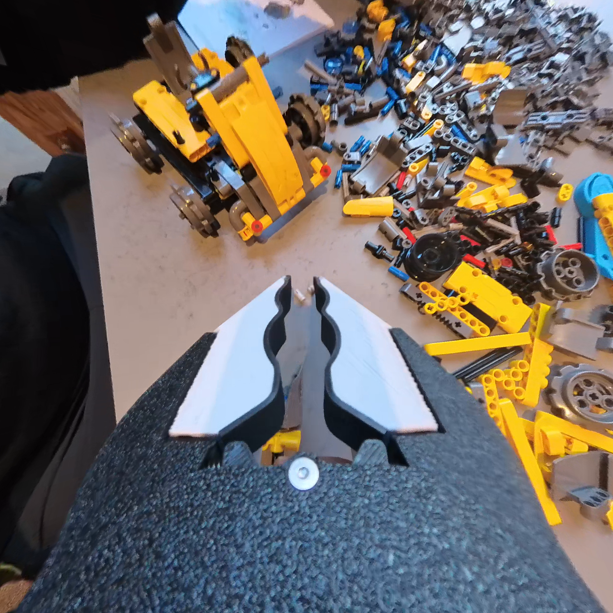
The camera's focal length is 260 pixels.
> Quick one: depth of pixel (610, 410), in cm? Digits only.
15.7
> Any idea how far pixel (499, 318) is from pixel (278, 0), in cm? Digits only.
36.9
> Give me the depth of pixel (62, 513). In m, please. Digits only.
0.236
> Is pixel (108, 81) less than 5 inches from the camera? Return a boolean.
false
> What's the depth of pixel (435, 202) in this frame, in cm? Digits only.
19.7
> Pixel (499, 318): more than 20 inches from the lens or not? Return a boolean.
false
